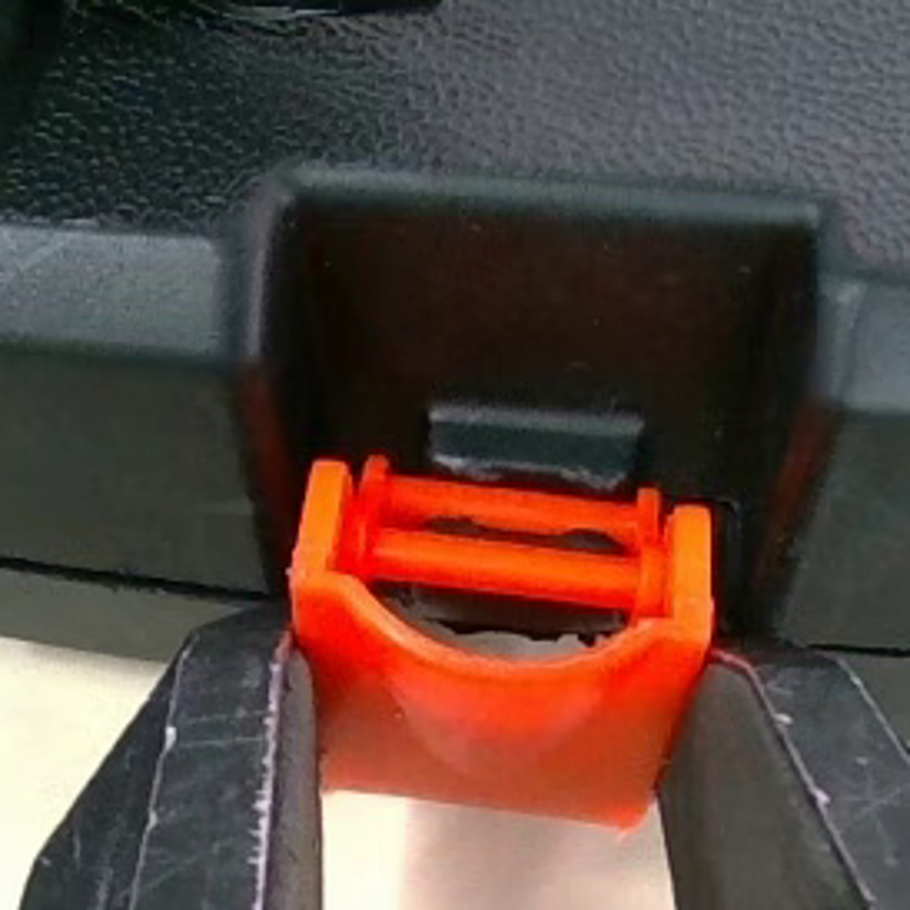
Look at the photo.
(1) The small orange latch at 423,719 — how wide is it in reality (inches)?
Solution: It measures about 1.1 inches.
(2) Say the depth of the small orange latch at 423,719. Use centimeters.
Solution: Looks like 9.4 centimeters.
